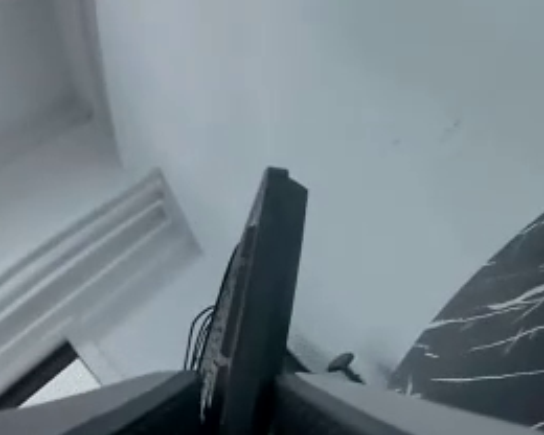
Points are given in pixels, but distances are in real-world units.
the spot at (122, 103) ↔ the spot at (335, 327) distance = 1.72 meters.
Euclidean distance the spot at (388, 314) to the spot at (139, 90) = 1.55 meters.
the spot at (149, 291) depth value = 1.99 meters.
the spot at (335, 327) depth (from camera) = 1.53 meters.
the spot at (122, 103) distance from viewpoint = 1.68 meters.
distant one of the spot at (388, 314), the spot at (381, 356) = The spot at (381, 356).
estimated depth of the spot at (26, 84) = 1.93 meters.
